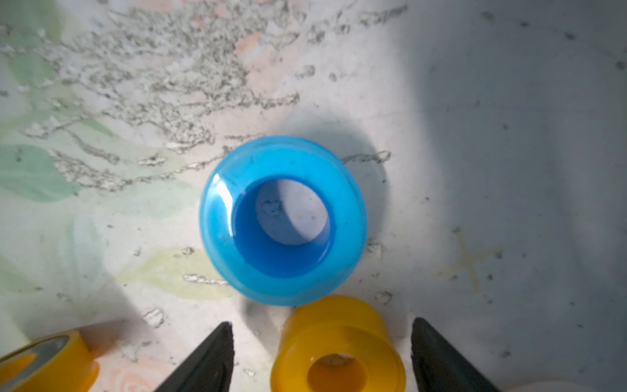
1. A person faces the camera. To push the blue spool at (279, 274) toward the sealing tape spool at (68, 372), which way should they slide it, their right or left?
Right.
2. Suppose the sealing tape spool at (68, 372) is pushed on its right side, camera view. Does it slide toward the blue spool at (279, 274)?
No.
